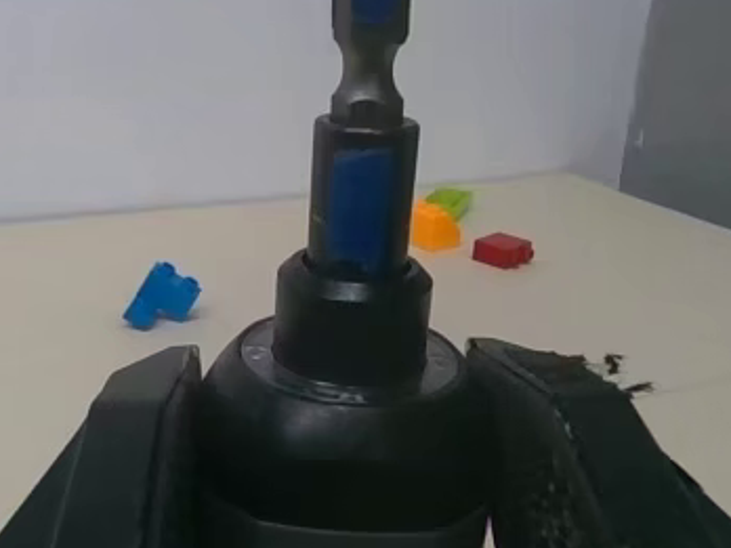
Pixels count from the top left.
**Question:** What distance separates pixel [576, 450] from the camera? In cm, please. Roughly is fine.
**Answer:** 7 cm.

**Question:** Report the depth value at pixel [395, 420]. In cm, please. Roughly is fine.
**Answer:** 8 cm.

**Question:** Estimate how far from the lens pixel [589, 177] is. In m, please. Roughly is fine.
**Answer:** 0.97 m.

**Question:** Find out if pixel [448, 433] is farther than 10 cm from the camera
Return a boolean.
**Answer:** False

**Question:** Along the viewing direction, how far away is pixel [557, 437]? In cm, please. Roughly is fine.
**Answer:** 7 cm.

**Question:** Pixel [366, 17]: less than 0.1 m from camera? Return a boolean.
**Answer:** True

